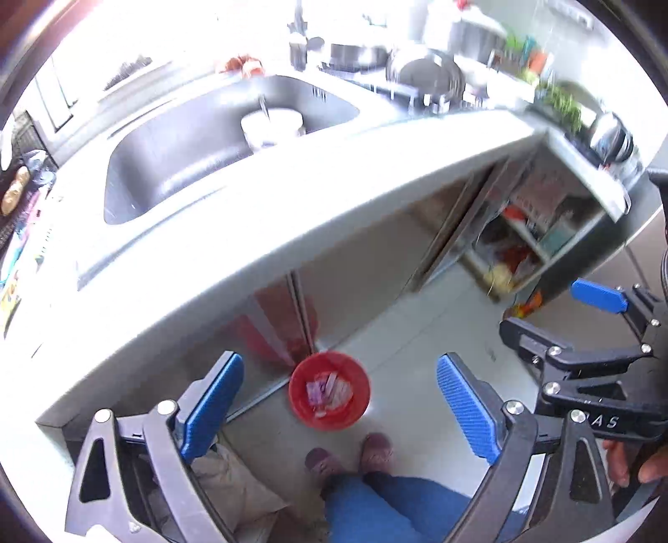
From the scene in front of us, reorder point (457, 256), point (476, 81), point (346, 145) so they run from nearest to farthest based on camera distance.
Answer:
1. point (346, 145)
2. point (476, 81)
3. point (457, 256)

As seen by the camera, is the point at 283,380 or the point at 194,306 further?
the point at 283,380

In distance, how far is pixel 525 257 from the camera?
809 mm

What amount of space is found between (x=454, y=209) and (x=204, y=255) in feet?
1.612

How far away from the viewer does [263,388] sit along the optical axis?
27.14 inches

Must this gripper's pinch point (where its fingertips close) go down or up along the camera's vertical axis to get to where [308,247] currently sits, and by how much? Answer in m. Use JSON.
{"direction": "up", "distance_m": 0.062}

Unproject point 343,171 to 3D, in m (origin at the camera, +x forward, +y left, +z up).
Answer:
(0.218, -0.005, 0.098)

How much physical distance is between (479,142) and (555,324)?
0.801 meters

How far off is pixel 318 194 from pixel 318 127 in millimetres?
324

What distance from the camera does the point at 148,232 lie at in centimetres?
17.7

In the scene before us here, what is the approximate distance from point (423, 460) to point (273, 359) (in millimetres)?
681

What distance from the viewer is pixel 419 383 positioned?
2.774 feet

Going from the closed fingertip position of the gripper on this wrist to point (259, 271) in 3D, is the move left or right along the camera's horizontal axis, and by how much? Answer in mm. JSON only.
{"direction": "left", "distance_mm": 60}

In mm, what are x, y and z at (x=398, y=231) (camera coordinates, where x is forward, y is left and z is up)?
(372, -90, 74)

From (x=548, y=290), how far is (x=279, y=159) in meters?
1.053

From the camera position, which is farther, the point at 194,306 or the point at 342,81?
the point at 342,81

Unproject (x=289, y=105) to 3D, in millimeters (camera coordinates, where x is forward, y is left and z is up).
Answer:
(459, 108, 385)

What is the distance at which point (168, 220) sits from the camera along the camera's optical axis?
0.602 ft

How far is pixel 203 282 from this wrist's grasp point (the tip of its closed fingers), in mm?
104

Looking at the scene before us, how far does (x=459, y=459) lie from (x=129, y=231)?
1.095m

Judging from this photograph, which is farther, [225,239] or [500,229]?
[500,229]

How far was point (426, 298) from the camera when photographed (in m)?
1.008

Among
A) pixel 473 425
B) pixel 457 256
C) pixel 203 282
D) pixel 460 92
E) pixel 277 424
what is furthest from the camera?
pixel 457 256

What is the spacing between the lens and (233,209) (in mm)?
190

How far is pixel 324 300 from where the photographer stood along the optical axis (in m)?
0.412

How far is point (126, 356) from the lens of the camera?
0.471 feet

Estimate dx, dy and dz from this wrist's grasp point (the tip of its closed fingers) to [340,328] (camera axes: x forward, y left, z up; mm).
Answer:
(557, -6, -96)
